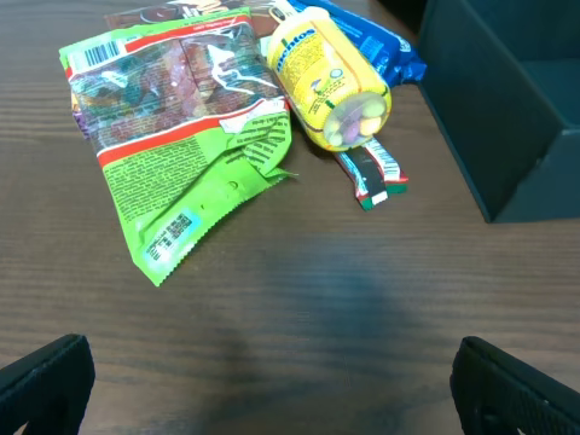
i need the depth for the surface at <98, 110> The surface at <98, 110> sits 24.4cm from the camera.
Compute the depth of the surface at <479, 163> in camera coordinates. The estimated depth of the surface at <479, 163> from the camera is 26.5cm.
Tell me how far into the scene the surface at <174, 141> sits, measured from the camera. The estimated depth of the surface at <174, 141> from the camera is 24.5cm.
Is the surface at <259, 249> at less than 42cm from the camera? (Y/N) Y
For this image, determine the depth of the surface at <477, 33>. From where the picture was taken, the surface at <477, 33> is about 24.9cm away.
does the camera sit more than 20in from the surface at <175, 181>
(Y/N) N
